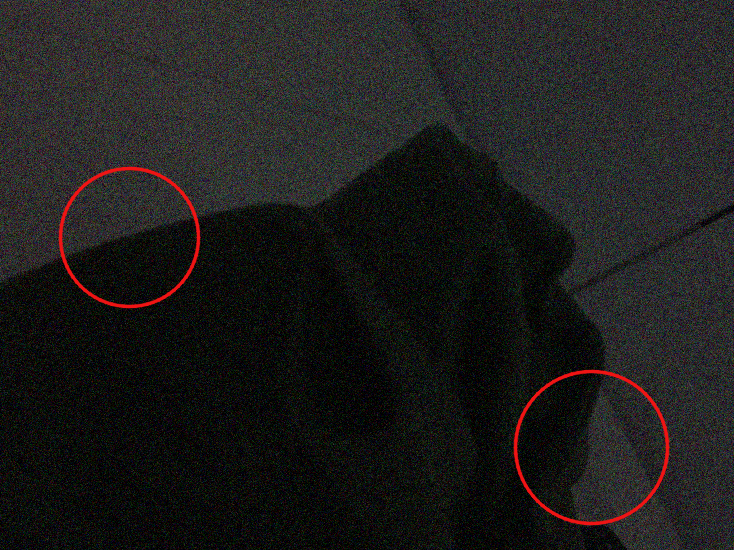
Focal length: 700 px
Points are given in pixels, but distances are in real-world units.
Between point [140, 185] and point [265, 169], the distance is 11.0 centimetres.
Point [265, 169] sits 44.0 centimetres from the camera.
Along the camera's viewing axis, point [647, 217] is 69.4 centimetres out.
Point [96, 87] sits 35.6 centimetres from the camera.
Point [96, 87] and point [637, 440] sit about 59.8 centimetres from each other.
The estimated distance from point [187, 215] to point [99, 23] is 12.2 centimetres.
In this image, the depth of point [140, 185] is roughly 34.5 centimetres.
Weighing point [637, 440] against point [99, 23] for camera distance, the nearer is point [99, 23].
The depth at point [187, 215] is 36.0 centimetres.
